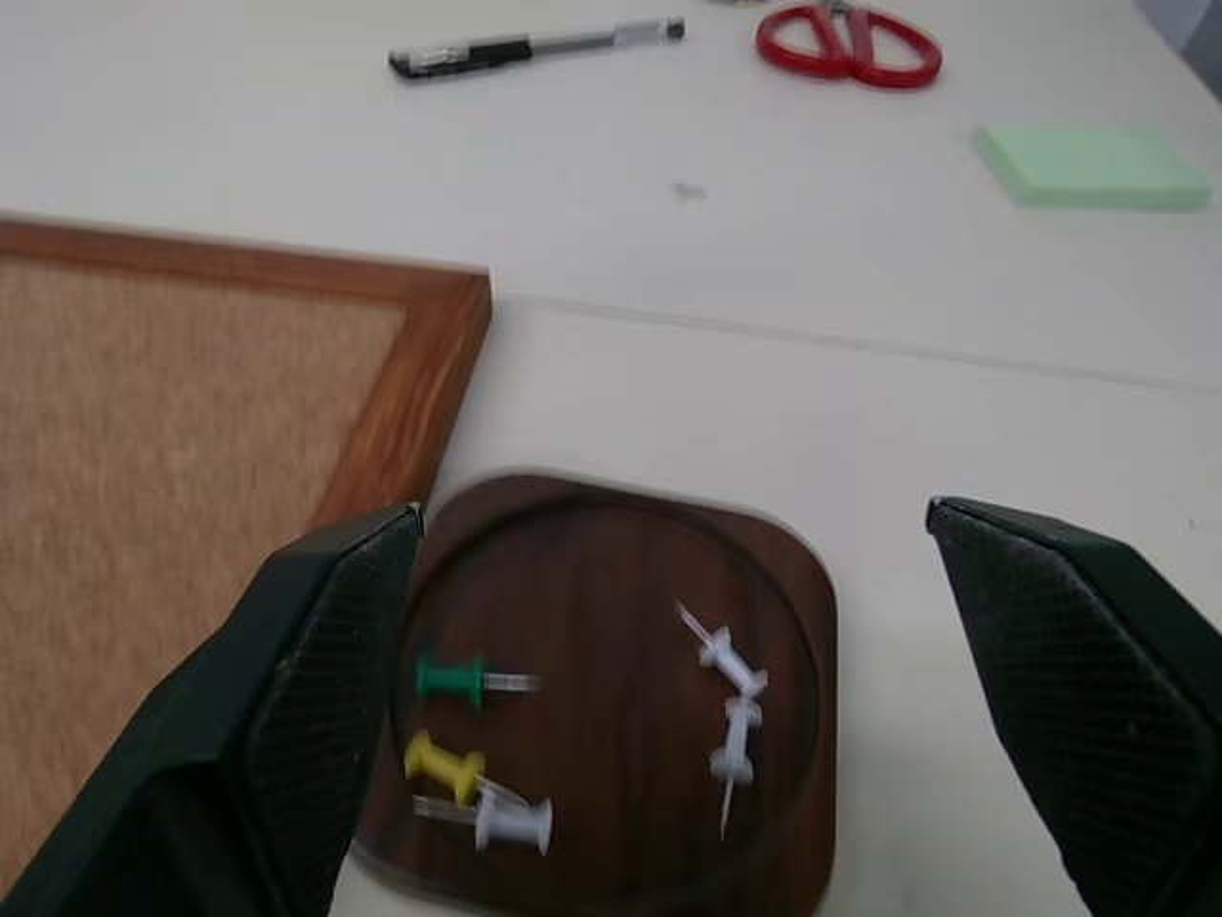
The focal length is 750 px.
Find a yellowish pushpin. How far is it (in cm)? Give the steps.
Position in the image: (455, 772)
Edge pixels: (407, 747), (481, 784)
Size in pixels = sqrt((481 - 407)^2 + (784 - 747)^2) = 83 px
True size ≈ 1.5 cm
Distance from the camera = focal length * true size / size in pixels = 750 * 1.5 / 83 = 13.6 cm
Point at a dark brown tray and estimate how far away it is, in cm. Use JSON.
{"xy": [548, 577], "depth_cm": 16.2}
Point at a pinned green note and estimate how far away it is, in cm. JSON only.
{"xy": [1051, 167], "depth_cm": 31.3}
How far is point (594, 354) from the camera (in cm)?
22.4
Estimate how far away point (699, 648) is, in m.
0.15
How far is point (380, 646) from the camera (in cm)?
8.4
